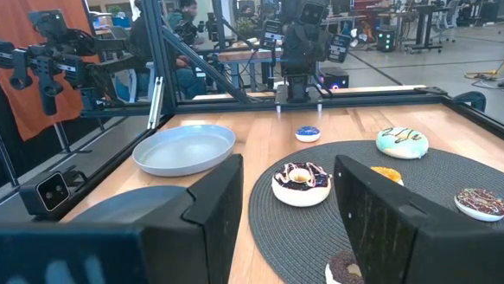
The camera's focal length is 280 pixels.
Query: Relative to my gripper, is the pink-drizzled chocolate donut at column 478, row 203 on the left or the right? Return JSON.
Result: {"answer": "right"}
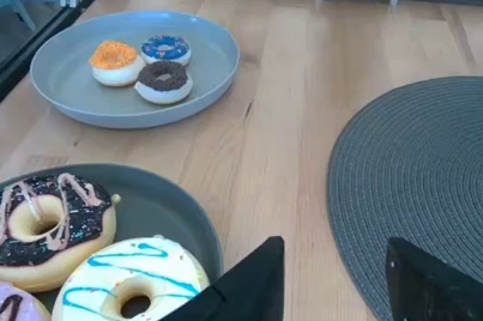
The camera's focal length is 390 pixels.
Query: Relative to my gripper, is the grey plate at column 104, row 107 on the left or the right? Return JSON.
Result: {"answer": "left"}
